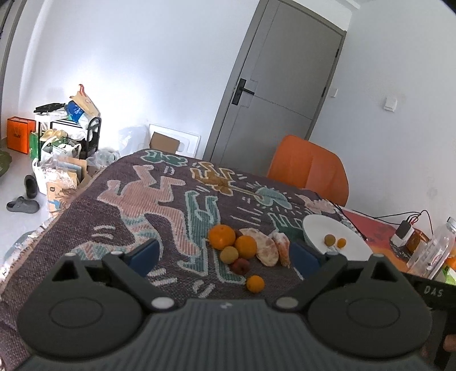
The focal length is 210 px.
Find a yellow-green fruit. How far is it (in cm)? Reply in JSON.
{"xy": [228, 254], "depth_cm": 29.3}
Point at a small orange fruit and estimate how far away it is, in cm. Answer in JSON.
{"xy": [255, 283], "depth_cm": 26.1}
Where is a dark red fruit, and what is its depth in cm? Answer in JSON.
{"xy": [240, 266], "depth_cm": 28.5}
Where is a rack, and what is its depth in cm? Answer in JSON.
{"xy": [65, 128], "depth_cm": 140.8}
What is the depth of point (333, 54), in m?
1.514
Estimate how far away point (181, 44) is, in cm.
141.8
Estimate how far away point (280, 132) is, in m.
1.846
